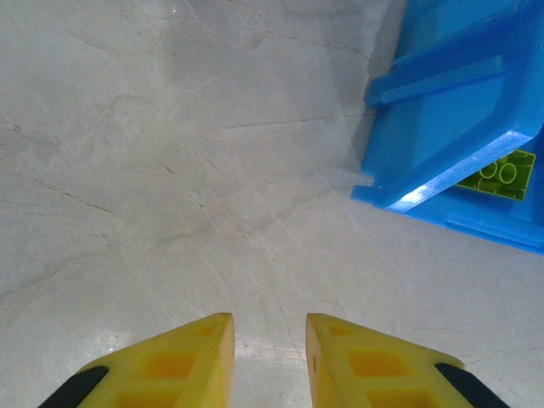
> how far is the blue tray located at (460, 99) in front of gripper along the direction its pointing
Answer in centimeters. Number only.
7.2
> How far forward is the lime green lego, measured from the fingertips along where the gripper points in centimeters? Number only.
13.1
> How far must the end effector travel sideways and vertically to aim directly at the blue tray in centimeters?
right: 7.8 / up: 5.2
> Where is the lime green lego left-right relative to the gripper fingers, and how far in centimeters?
right: 15.4
